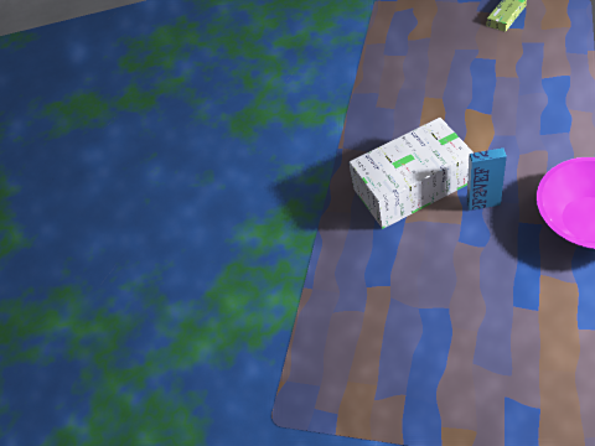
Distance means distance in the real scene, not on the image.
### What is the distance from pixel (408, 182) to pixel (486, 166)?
Approximately 0.072 m

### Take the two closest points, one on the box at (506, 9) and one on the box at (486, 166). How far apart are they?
Approximately 0.249 m

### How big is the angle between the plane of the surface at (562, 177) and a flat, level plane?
Approximately 55°

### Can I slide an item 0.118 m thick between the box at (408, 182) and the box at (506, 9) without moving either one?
Yes

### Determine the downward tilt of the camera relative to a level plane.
Approximately 52°

